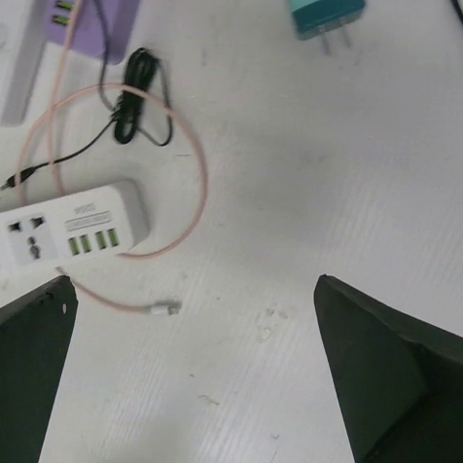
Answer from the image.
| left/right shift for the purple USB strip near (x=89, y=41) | 7.1 cm to the left |
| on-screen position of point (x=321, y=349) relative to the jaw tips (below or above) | below |
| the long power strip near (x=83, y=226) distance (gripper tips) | 16.8 cm |
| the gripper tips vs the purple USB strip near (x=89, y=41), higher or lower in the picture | lower |
